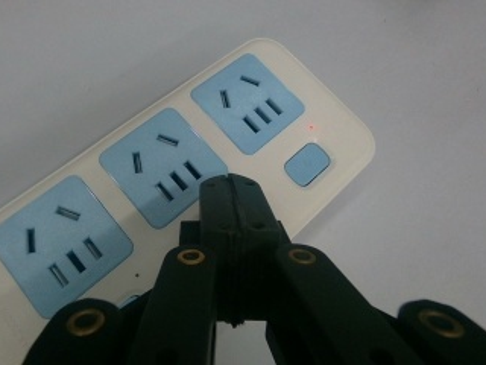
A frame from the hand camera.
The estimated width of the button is 1 centimeter.
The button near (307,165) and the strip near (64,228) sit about 9 centimeters from each other.
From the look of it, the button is 12 centimeters from the camera.
